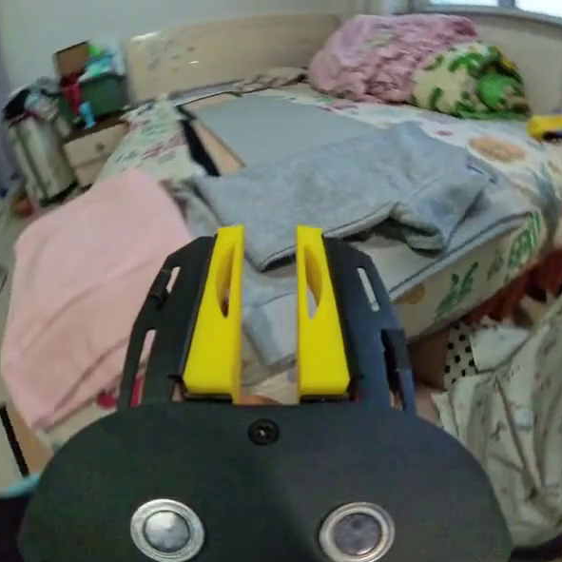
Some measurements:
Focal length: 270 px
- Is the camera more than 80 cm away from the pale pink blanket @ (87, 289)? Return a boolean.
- False
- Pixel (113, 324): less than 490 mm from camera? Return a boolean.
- True
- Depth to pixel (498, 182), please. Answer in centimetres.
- Approximately 61.3 cm
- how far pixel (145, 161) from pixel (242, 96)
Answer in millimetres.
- Approximately 1484 mm
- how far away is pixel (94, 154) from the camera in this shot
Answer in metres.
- Approximately 2.056 m
